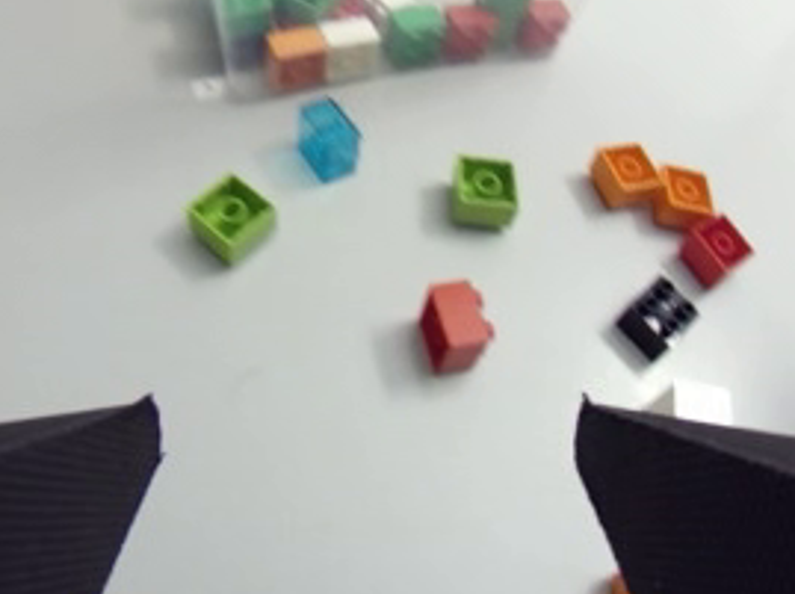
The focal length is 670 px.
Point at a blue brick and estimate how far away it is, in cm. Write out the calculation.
Pixel: (329, 137)
Edges: (303, 107), (350, 170)
Apparent size = sqrt((350 - 303)**2 + (170 - 107)**2) = 79 px
Actual size ~ 4.2 cm
Distance = focal length * actual size / apparent size = 670 * 4.2 / 79 = 35.6 cm
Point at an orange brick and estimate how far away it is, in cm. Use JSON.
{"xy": [625, 178], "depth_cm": 36.4}
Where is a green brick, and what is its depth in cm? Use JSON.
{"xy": [231, 217], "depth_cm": 32.8}
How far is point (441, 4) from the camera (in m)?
0.370
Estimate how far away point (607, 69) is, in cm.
44.6
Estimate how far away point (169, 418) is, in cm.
28.1
